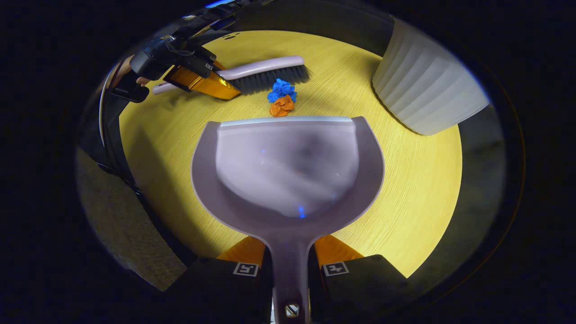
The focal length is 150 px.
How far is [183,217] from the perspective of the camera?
0.589 ft

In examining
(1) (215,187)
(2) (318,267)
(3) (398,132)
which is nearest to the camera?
(2) (318,267)

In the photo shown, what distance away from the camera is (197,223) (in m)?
0.177

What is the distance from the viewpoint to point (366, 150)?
15.5 cm

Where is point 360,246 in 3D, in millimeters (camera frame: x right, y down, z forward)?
(104, 132, 158)

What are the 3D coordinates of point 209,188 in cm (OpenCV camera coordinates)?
(-8.9, 3.0, 14.3)

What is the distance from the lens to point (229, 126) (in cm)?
17.7

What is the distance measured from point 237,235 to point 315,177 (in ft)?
0.468

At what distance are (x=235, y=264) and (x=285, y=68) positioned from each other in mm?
287

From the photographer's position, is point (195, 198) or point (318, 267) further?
point (195, 198)

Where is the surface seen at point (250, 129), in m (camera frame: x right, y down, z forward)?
(-0.050, -0.052, 0.176)

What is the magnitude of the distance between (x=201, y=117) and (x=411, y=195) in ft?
1.306

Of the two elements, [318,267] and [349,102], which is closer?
[318,267]

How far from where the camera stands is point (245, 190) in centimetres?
16.3

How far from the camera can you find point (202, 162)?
0.493 feet

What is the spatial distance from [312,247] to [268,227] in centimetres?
5.2

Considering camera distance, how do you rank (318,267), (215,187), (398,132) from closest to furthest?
(318,267) → (215,187) → (398,132)

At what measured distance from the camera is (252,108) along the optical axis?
21.0 centimetres

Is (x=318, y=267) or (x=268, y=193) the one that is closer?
(x=318, y=267)

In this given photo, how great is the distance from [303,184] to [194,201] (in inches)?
6.73

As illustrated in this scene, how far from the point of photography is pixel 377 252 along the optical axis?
0.151 metres

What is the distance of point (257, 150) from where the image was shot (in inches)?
6.90

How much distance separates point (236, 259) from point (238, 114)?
21.9 centimetres
